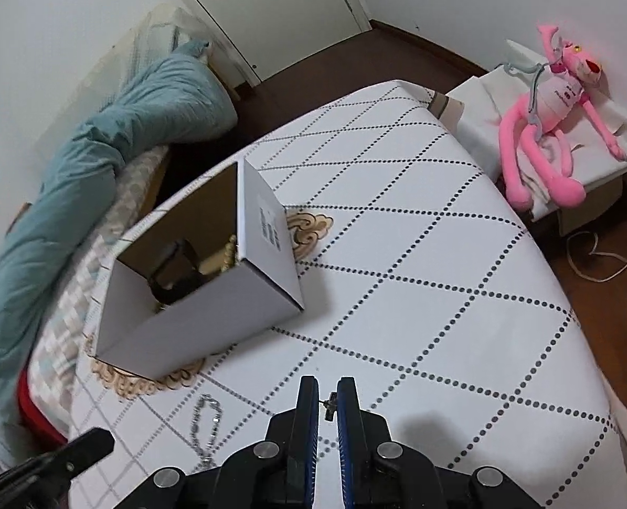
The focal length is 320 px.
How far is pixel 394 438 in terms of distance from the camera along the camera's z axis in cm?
15.5

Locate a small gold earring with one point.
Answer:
(329, 404)

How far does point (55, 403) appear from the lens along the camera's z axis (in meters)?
0.361

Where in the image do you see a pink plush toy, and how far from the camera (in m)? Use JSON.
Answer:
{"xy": [550, 110], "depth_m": 0.483}

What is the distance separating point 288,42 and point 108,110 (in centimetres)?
160.6

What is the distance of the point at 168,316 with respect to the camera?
0.205 m

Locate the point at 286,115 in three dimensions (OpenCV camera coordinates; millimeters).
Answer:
(-140, -707, 1530)

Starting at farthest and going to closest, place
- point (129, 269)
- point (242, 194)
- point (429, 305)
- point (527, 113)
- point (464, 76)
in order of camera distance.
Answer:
point (464, 76)
point (527, 113)
point (129, 269)
point (242, 194)
point (429, 305)

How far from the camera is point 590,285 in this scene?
1.608ft

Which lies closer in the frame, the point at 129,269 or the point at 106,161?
the point at 129,269

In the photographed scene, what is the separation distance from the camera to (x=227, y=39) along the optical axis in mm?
1768

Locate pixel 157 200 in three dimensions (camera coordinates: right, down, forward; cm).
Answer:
(-47.9, -18.0, 91.4)

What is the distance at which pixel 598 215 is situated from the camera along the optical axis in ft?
1.606

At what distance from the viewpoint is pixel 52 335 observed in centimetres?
43.0

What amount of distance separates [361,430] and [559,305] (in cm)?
15.0

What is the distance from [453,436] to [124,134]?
0.938 metres

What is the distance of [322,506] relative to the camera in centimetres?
14.7

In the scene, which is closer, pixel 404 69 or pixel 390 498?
pixel 390 498

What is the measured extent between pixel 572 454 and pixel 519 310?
0.296ft
